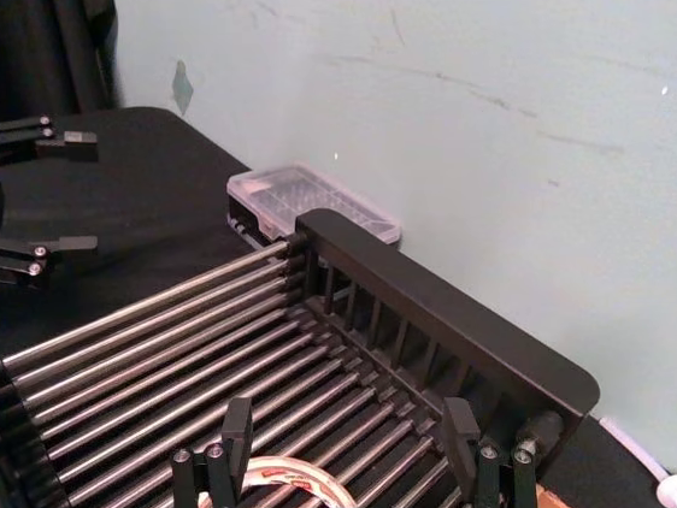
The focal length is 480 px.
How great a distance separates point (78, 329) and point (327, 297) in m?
0.165

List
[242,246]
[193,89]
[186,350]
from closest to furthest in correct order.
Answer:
[186,350]
[242,246]
[193,89]

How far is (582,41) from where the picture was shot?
26.4 centimetres

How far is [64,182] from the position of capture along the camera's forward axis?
1.734ft

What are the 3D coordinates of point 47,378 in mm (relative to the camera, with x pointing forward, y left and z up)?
(246, 155, -66)

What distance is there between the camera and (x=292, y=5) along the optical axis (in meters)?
0.452

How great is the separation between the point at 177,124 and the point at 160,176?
0.557 ft

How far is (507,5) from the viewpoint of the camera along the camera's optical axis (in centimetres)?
29.2

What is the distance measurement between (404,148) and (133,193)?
310 mm

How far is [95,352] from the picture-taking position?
0.260 m

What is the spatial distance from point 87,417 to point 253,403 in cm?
9.8

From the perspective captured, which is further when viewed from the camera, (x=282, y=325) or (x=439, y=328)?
(x=282, y=325)

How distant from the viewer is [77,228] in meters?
0.458

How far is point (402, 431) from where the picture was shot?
0.287 meters

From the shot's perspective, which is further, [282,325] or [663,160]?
[282,325]

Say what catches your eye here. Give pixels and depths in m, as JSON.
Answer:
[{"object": "tape", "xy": [287, 471], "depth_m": 0.252}]

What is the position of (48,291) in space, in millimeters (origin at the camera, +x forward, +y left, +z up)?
(381, 237, -31)

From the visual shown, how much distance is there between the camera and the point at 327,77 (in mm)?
442
